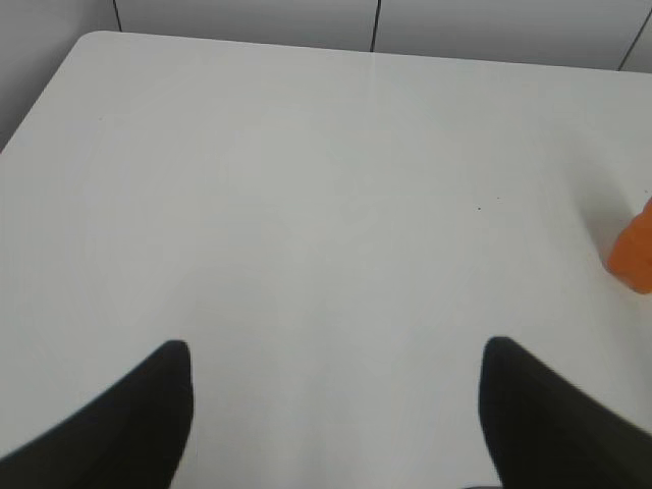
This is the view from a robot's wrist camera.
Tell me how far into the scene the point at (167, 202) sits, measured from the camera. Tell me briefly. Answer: From the viewpoint of this photo, the point at (167, 202) is 38.6 centimetres away.
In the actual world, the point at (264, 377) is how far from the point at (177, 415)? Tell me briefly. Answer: As the crow flies, the point at (264, 377) to the point at (177, 415) is 20.3 centimetres.
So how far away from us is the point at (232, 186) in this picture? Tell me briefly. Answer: In camera coordinates, the point at (232, 186) has a depth of 40.5 centimetres.
